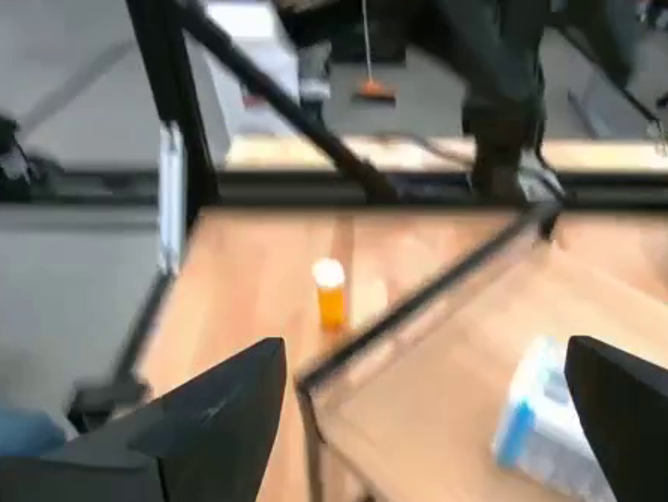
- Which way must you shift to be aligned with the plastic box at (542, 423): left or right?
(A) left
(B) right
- B
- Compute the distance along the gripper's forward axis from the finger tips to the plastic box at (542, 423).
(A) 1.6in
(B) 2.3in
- B
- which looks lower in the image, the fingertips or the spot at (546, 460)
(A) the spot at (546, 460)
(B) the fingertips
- A
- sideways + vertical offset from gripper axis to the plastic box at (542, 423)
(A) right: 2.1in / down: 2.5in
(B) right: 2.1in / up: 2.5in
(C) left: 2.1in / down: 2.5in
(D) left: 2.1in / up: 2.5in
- A
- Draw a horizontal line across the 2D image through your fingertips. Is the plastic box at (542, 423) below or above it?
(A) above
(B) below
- B
